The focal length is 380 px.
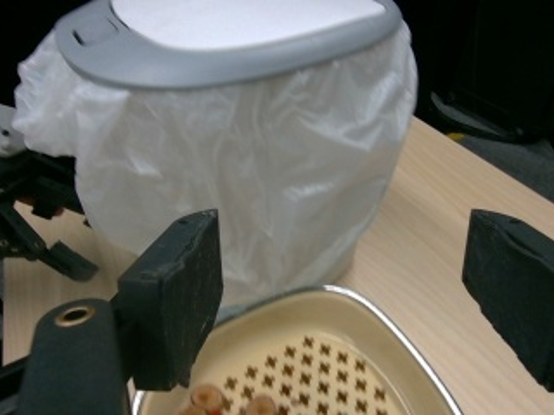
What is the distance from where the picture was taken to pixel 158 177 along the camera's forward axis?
20.8cm

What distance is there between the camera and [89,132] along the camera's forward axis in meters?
0.192

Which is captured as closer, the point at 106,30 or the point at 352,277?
the point at 106,30

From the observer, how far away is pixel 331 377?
211 millimetres

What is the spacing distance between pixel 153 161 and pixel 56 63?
93 mm

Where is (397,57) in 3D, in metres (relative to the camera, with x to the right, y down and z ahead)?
(0.074, -0.093, 0.226)

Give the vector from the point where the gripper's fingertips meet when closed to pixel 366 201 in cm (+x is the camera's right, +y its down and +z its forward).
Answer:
(4.6, -1.1, 15.7)

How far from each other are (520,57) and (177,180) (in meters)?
1.657

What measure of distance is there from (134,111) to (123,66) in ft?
0.074

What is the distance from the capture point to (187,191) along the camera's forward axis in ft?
0.703

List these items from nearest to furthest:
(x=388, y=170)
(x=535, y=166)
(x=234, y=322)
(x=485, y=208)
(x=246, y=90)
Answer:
1. (x=246, y=90)
2. (x=234, y=322)
3. (x=388, y=170)
4. (x=485, y=208)
5. (x=535, y=166)

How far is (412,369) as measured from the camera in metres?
0.191

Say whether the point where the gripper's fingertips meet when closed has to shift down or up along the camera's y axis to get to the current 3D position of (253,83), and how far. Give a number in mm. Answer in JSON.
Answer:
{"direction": "up", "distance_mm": 67}

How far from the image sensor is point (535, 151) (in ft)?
5.096

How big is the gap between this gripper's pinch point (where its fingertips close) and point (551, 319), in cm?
5.8

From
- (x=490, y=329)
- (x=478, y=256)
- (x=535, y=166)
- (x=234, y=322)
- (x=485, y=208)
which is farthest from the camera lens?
(x=535, y=166)

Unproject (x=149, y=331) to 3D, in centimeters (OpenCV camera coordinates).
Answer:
(-2.2, 2.2, 6.8)

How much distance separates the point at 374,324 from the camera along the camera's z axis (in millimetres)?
210

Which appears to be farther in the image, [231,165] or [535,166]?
[535,166]

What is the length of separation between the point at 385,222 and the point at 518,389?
0.210 meters

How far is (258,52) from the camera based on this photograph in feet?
0.606

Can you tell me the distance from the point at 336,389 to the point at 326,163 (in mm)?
128

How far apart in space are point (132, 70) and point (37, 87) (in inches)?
4.16

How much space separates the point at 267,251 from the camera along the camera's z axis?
0.250 metres

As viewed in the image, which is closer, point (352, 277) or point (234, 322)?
point (234, 322)

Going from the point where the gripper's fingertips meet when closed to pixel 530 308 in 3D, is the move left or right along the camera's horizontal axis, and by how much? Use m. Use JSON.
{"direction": "right", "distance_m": 0.031}

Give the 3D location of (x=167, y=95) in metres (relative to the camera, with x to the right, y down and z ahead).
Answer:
(-0.051, -0.052, 0.181)
